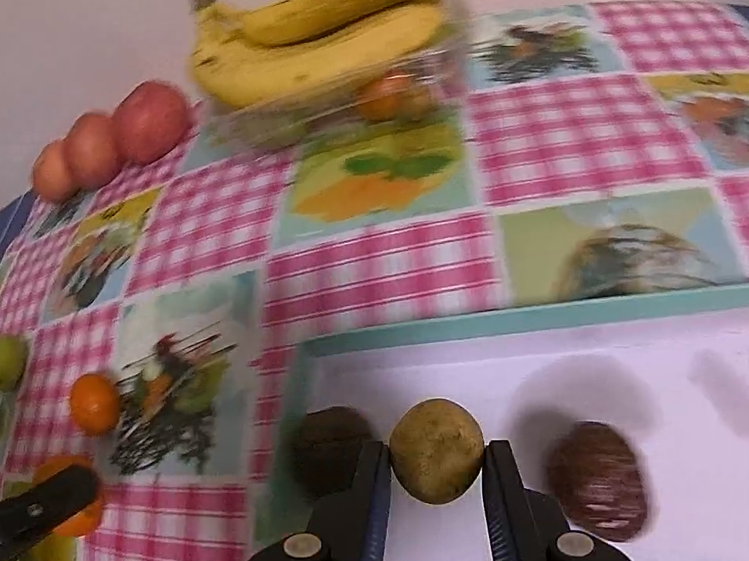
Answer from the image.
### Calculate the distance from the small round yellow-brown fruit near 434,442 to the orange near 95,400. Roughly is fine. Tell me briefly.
Around 221 millimeters.

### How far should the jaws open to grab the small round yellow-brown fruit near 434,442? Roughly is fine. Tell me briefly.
Just about 23 millimeters.

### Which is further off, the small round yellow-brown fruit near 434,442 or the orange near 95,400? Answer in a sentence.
I'd go with the orange.

